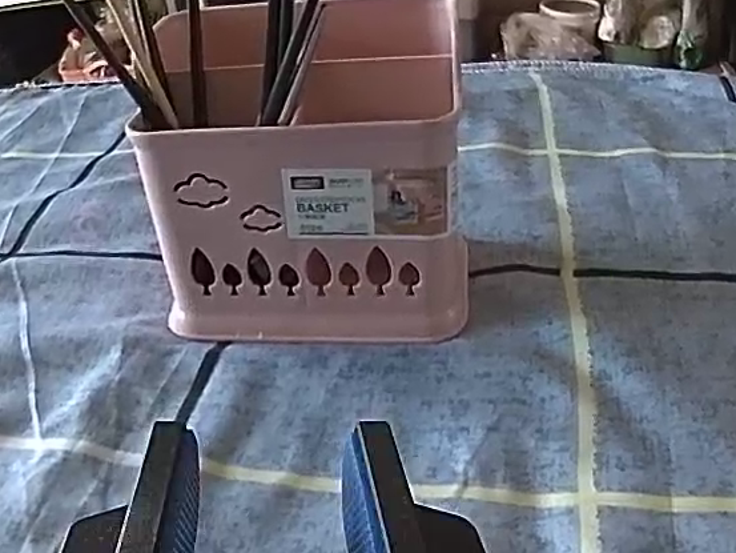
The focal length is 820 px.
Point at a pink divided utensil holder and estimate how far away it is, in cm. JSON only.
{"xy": [309, 229], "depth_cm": 36.3}
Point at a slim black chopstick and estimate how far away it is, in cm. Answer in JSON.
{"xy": [198, 84], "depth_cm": 38.2}
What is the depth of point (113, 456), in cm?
33.2
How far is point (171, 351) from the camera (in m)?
0.390
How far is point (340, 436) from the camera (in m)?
0.327
